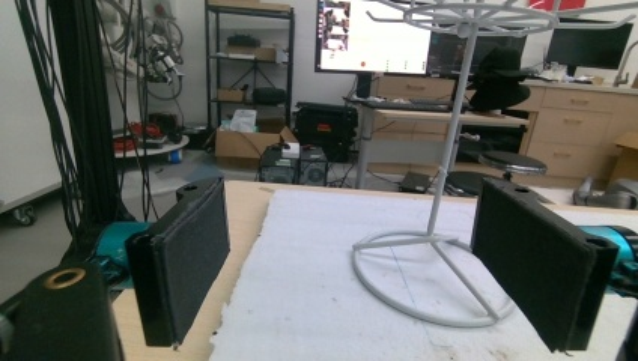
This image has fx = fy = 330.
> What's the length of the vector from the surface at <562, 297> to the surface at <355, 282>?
About 0.21 m.
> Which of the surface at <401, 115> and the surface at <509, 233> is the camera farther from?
The surface at <401, 115>.
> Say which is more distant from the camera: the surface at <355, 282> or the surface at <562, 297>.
The surface at <355, 282>.
